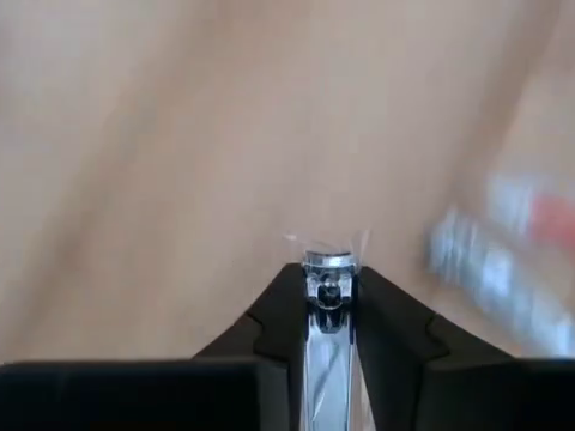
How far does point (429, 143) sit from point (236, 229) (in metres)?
0.084

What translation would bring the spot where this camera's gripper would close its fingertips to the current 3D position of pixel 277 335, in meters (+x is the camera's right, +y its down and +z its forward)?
(-0.014, 0.001, -0.042)

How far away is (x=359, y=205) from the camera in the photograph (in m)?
0.150

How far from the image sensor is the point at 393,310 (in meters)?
0.076

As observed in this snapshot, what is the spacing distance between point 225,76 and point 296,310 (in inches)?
4.44

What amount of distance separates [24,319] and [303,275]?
11.1 cm

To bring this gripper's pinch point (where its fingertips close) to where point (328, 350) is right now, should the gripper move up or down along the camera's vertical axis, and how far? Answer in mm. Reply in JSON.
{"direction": "down", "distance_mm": 18}

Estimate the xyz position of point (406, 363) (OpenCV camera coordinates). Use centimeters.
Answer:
(1.9, 2.4, 6.2)

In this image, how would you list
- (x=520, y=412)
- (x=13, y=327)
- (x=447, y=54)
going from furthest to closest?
(x=447, y=54) > (x=13, y=327) > (x=520, y=412)

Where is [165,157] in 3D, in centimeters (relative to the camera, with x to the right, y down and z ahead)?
(-4.7, -2.3, 15.2)

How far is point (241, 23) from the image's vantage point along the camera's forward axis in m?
0.161

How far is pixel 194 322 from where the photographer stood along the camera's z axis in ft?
0.467

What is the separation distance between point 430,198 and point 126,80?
0.426 feet

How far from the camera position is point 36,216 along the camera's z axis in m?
0.147

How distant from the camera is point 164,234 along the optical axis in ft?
0.483

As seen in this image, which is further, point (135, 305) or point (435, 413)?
point (135, 305)

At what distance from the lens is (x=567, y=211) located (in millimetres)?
152

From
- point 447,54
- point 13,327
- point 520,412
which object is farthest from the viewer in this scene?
point 447,54

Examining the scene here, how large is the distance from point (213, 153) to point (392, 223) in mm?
74

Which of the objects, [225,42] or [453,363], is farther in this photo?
[225,42]

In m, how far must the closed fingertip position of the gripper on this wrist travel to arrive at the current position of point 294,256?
0.039

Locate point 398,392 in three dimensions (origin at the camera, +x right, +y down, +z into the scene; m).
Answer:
(0.019, 0.031, 0.067)

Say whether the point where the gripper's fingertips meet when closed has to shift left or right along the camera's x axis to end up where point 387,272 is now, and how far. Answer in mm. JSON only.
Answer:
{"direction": "right", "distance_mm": 26}

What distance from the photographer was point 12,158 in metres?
0.150

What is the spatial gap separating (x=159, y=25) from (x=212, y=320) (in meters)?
0.120

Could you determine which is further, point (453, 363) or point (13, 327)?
point (13, 327)

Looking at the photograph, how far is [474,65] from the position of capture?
0.160 m
